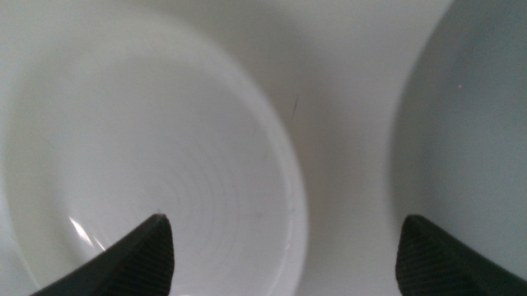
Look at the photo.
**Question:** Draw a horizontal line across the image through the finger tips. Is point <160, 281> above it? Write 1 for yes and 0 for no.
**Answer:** 0

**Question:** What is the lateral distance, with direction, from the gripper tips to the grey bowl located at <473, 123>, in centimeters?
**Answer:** right by 8.1

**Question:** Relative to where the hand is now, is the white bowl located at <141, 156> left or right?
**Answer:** left

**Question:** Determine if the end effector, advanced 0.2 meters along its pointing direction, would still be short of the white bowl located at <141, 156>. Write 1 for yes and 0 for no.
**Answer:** 0

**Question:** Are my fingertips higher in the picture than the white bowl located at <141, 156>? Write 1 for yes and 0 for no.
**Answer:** 0

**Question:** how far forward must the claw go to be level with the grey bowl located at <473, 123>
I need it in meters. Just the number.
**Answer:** 0.049

